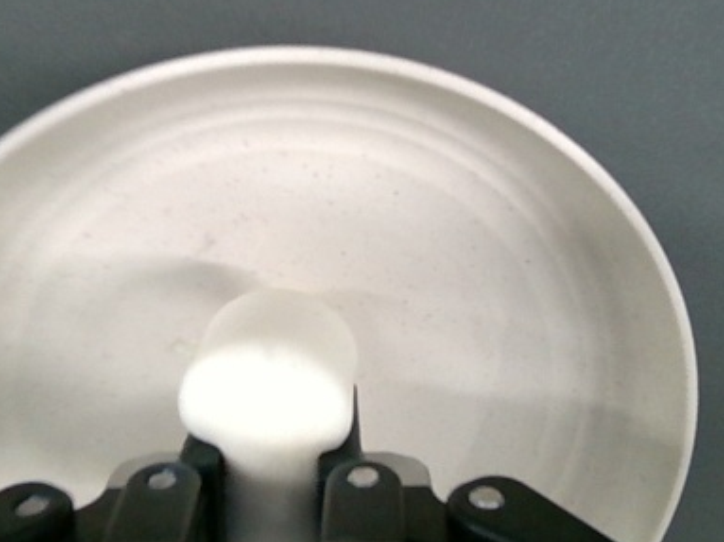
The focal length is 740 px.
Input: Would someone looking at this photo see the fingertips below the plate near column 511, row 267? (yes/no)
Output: Yes.
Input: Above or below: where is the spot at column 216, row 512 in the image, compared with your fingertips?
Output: Below.
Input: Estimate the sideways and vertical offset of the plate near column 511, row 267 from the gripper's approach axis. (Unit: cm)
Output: 5.6cm right, then 3.8cm up.
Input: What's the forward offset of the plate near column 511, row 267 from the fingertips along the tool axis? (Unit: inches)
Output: Around 0.9in.
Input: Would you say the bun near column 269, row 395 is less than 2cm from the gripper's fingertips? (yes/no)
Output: No.
